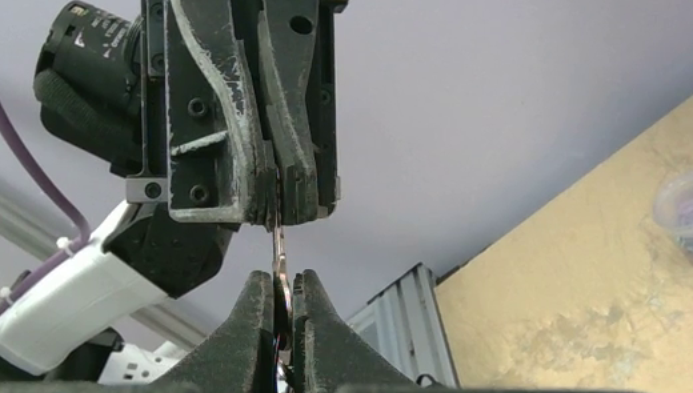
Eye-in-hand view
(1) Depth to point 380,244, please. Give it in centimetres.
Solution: Roughly 76.1 centimetres
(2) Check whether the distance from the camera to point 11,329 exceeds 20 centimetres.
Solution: Yes
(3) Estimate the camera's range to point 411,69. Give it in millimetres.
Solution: Roughly 637 millimetres
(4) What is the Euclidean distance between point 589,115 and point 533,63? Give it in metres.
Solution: Roughly 0.093 metres
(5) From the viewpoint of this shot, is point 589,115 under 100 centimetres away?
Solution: Yes
